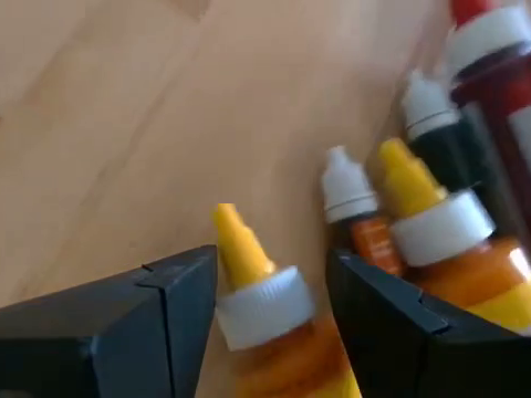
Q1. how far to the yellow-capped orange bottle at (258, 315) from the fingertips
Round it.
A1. 0.02 metres, roughly.

